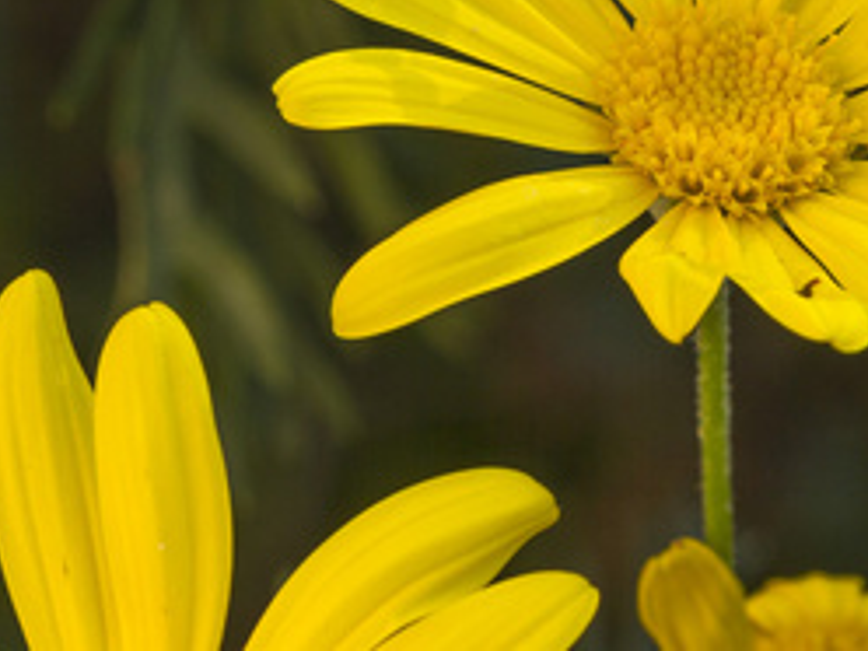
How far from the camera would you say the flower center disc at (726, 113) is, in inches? 8.5 in, roughly.
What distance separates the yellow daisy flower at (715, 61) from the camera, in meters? It's 0.218 m away.
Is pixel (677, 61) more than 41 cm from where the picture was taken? No.
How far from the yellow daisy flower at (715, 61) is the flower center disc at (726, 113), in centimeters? It's about 0.4 cm.
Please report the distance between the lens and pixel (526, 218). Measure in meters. Roughly 0.200 m from the viewpoint.
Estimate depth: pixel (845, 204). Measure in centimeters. It's about 20.8 cm away.
